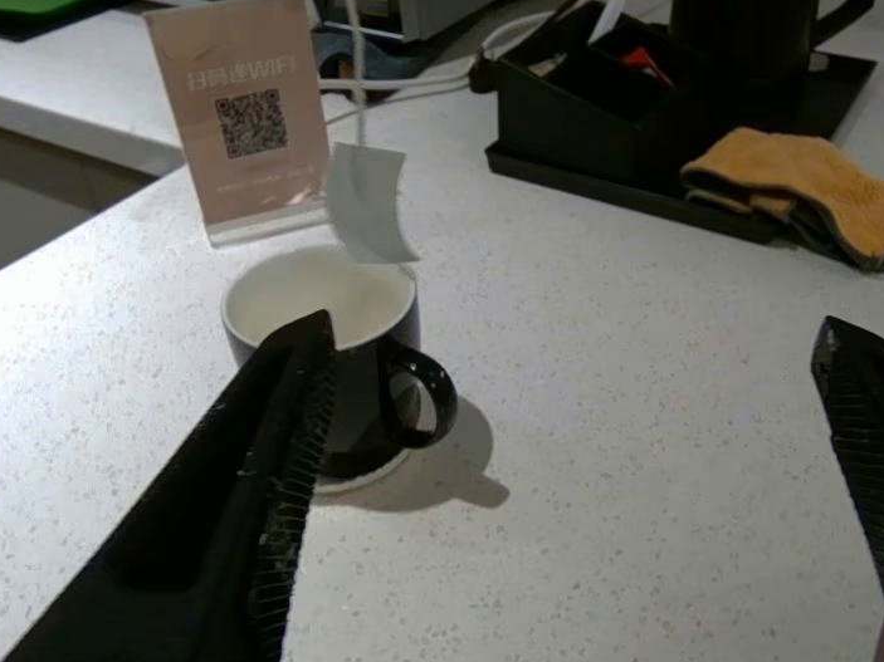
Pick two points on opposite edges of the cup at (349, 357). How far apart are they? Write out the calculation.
True size ≈ 11.6 cm
Opposite edges: (286, 253), (405, 450)
Size in the image = √((405 - 286)² + (450 - 253)²) = 230 px
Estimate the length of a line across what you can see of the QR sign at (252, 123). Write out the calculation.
True size ≈ 4.2 cm
Opposite edges: (222, 129), (284, 118)
Size in the image = √((284 - 222)² + (129 - 118)²) = 63 px
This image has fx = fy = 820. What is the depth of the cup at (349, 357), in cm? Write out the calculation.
Depth = focal length · true size / size in the image = 820 · 11.6 / 230 = 41.4 cm
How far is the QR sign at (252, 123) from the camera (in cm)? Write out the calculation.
Depth = focal length · true size / size in the image = 820 · 4.2 / 63 = 54.7 cm
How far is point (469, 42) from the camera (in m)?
0.861
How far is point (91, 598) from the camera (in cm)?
7.9
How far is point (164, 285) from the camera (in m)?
0.552
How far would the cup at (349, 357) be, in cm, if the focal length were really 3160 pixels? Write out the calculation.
Depth = focal length · true size / size in the image = 3160 · 11.6 / 230 = 159.4 cm
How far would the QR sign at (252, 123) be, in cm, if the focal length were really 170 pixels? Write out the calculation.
Depth = focal length · true size / size in the image = 170 · 4.2 / 63 = 11.3 cm
